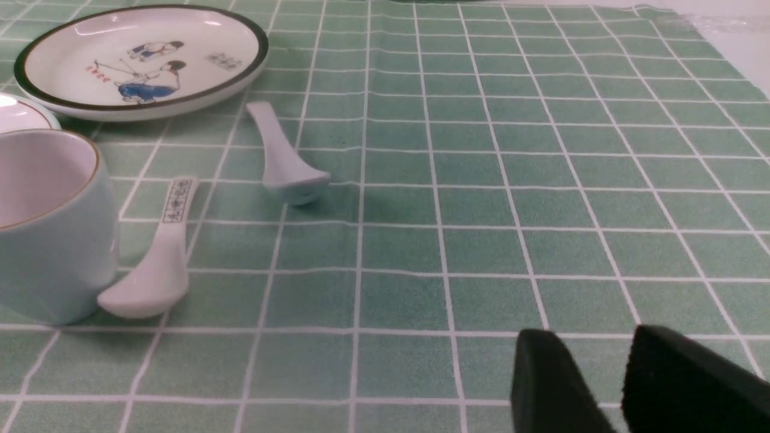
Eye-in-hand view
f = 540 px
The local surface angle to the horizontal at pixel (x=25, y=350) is 0 degrees.
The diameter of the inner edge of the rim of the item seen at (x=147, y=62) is 6.7 inches.
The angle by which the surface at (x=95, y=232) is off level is 81 degrees.
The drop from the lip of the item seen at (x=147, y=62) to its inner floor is 0.7 inches.
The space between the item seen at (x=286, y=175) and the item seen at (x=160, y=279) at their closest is 1.5 inches.
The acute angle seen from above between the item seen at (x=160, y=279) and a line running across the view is 88 degrees.
